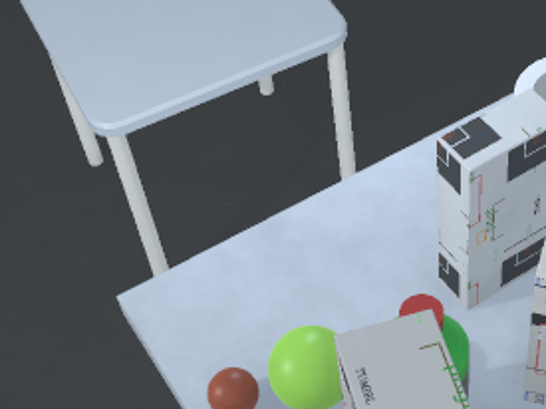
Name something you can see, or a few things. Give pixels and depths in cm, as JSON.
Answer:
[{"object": "ball", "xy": [306, 370], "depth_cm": 85.1}]

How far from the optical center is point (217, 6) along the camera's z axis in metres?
1.924

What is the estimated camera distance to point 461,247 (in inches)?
34.81

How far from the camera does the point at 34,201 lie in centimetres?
232.1

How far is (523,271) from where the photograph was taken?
3.104 ft

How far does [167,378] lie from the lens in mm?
936

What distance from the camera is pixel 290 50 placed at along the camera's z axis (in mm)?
1838

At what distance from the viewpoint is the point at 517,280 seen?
952mm
